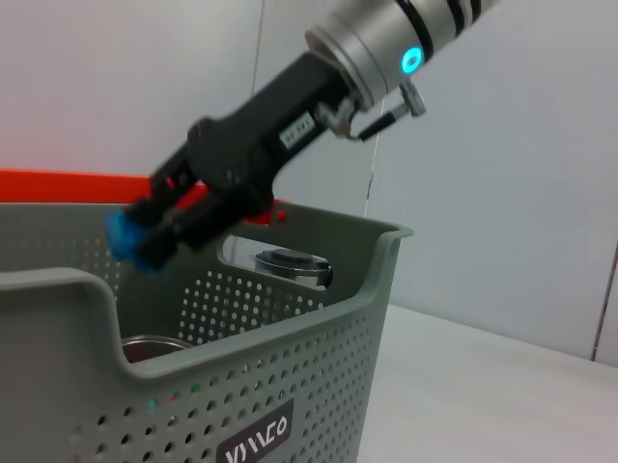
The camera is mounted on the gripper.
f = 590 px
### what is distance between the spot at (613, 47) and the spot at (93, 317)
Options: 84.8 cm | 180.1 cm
84.8 cm

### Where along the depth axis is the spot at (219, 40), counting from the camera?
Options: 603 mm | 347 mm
603 mm

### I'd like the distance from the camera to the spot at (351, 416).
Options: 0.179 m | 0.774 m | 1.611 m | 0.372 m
0.372 m

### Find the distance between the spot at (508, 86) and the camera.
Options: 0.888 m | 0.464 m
0.888 m

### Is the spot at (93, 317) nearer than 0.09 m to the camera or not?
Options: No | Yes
No

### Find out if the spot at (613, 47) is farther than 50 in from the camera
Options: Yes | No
No

